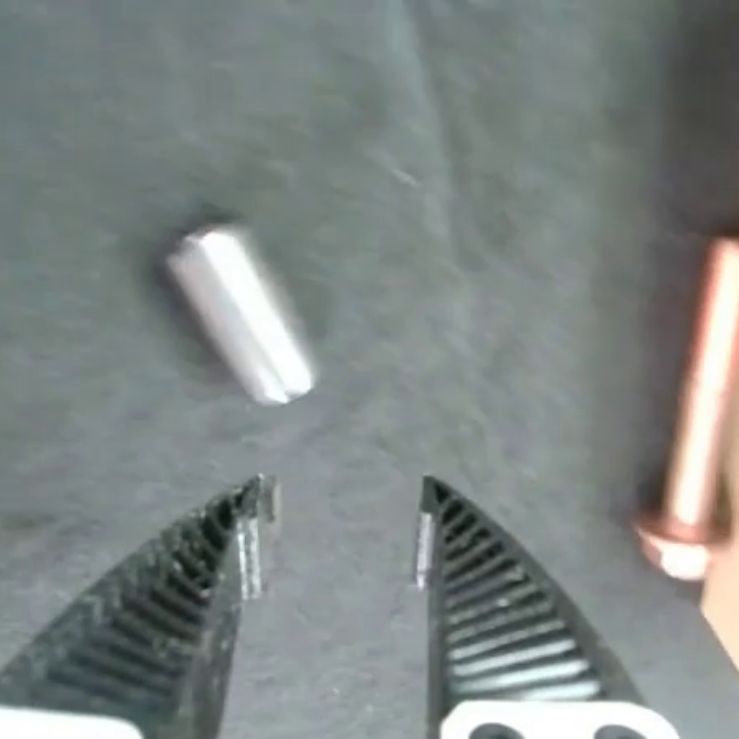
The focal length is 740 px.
Measure longest side of the grey sleeve. I need it in centimetres. Just the number.
Answer: 4.8
Grasp planning: width of the grey sleeve, in centimetres? Just the number.
Answer: 2.1
